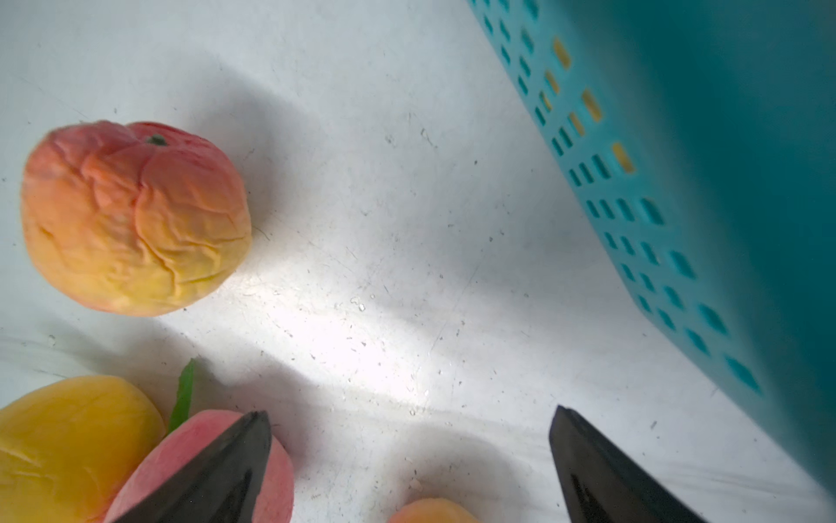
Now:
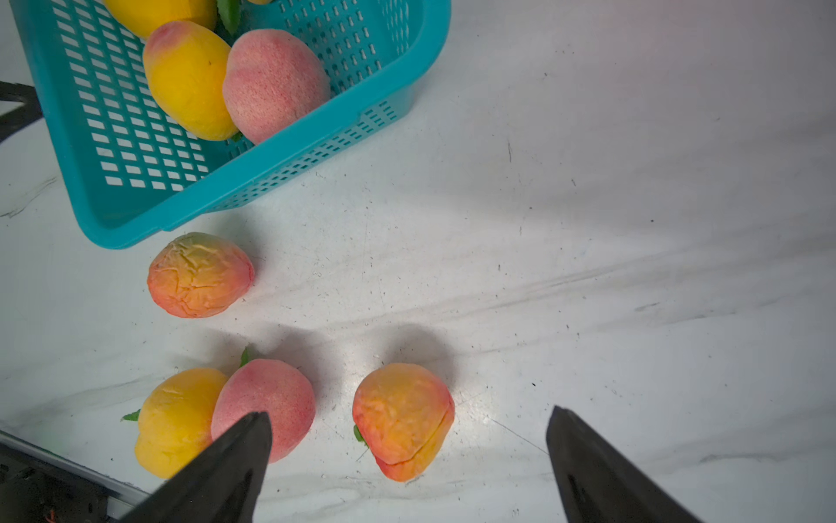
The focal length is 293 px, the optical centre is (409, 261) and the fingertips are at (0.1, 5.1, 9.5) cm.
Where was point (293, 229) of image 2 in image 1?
[341, 211]
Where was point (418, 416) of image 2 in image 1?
out of view
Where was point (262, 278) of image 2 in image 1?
[254, 266]
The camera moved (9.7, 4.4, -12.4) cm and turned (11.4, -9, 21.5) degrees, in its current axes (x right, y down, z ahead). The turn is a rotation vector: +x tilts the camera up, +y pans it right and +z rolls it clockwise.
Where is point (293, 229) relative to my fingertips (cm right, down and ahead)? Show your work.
In image 1: (341, 211)
Lens distortion: small
Corrected for the turn = (341, 211) rotated by (-11.4, 9, -21.5) degrees = (385, 288)
Disparity in x = 385 − 293 = 92 px
Pixels from centre = 385 − 409 = -24 px
Depth = (focal length × move right − pixels from centre × move ahead) / disparity = (293 × 9.7 − (-24) × (-12.4)) / 92 = (2842.1 − 297.6) / 92 = 2544.5 / 92 = 27.7 cm
Right of the camera ≈ -10.9 cm
Down from the camera ≈ -2.8 cm
From the fingertips = (right, down, depth) − fingertips = (-10.9, -2.8, 27.7) − (0.1, 5.1, 9.5) = (-11.0, -7.9, 18.2) cm
Would closing now pinch that exact spot? no
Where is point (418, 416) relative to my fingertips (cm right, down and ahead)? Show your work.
In image 1: out of view, so can't triangulate
Depth ≈ 19.7 cm
Right of the camera ≈ 0.6 cm
Down from the camera ≈ 9.7 cm
From the fingertips = (right, down, depth) − fingertips = (0.6, 9.7, 19.7) − (0.1, 5.1, 9.5) = (0.5, 4.6, 10.2) cm
Would closing now pinch that exact spot? no
